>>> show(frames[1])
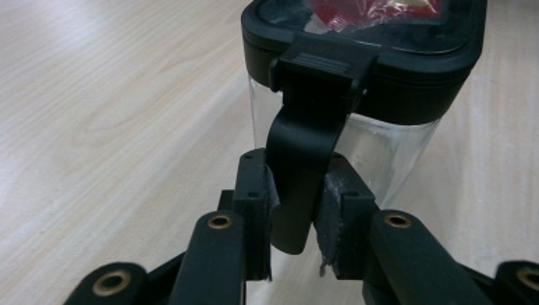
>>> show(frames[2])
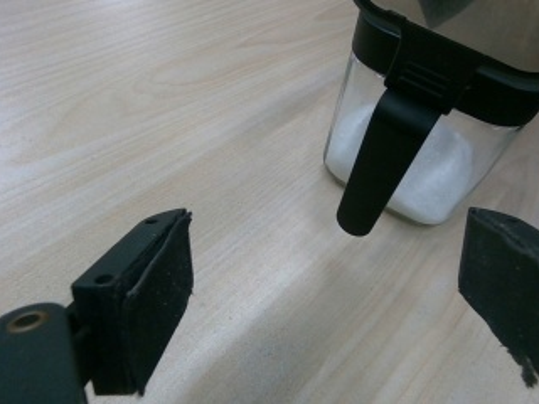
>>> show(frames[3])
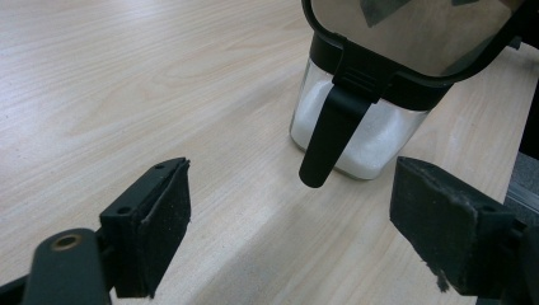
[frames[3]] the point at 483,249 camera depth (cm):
6.5
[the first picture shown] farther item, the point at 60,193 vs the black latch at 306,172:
point at 60,193
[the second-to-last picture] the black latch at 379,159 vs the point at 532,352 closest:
point at 532,352
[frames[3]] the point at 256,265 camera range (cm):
14.1
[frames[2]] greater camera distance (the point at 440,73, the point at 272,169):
point at 272,169
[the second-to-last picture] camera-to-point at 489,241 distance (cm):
8.2
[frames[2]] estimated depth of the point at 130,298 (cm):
6.7
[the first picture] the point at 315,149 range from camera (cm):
7.4
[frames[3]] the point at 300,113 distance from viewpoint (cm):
17.7
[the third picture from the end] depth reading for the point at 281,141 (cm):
7.7
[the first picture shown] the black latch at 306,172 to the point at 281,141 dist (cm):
1.0
